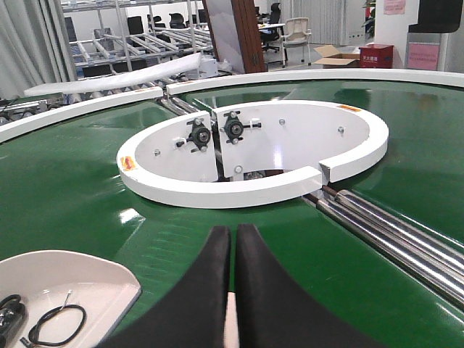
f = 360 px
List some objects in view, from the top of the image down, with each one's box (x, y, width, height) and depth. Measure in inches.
- white oval ring frame: [117, 100, 272, 109], 42.4 in
- black valve fitting: [224, 112, 20, 32], 43.9 in
- black cable: [0, 294, 21, 15], 17.4 in
- black cable: [28, 304, 59, 43], 16.9 in

